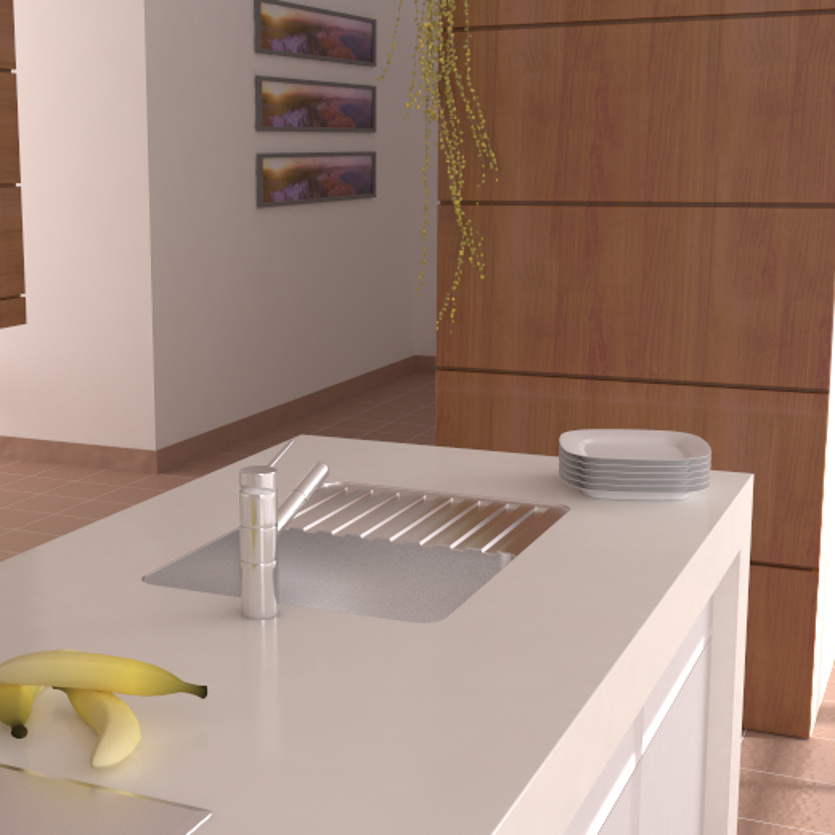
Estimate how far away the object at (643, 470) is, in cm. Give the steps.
Edges: (559, 471), (709, 475)
True span ≈ 23.5 cm
Span in the image = sqrt((709 - 559)^2 + (475 - 471)^2) = 150 px
Focal length ≈ 1420 px
Distance = focal length * true span / span in the image = 1420 * 23.5 / 150 = 222.5 cm
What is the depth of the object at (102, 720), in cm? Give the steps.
Edges: (80, 688), (109, 767)
True span ≈ 7.7 cm
Span in the image = sqrt((109 - 80)^2 + (767 - 688)^2) = 84 px
Distance = focal length * true span / span in the image = 1420 * 7.7 / 84 = 130.2 cm
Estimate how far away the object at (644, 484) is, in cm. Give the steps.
Edges: (565, 481), (709, 481)
True span ≈ 22.7 cm
Span in the image = 709 - 565 = 144 px
Distance = focal length * true span / span in the image = 1420 * 22.7 / 144 = 223.8 cm
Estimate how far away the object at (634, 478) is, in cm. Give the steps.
Edges: (564, 480), (709, 481)
True span ≈ 22.8 cm
Span in the image = sqrt((709 - 564)^2 + (481 - 480)^2) = 145 px
Distance = focal length * true span / span in the image = 1420 * 22.8 / 145 = 223.3 cm
